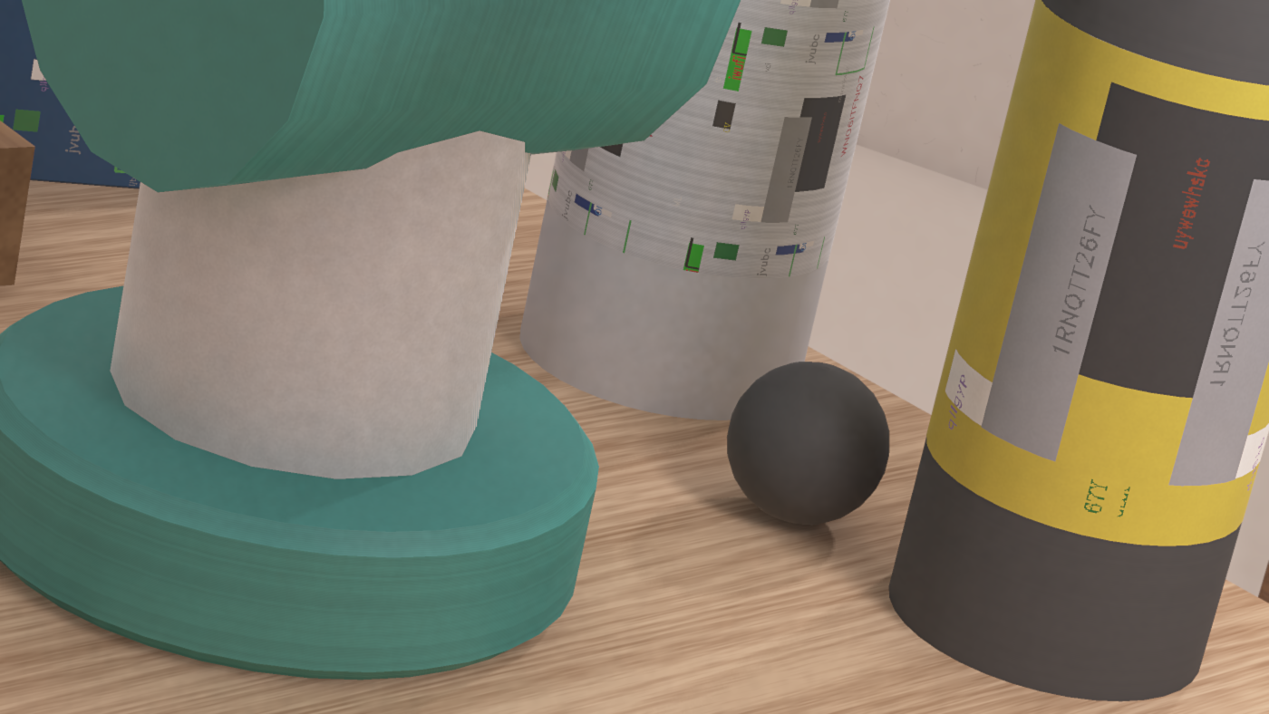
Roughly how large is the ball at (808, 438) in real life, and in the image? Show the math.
Real span ~ 3.9 cm
Edge pixels: (808, 361), (808, 524)
Span in pixels = 524 - 361 = 163 px
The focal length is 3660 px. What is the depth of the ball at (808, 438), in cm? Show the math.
Distance from the camera = focal length * real span / span in pixels = 3660 * 3.9 / 163 = 87.6 cm
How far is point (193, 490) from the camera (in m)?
0.76
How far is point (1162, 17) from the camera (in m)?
0.78
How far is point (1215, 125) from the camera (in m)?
0.79
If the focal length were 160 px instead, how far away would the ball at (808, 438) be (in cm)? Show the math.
Distance from the camera = focal length * real span / span in pixels = 160 * 3.9 / 163 = 3.8 cm
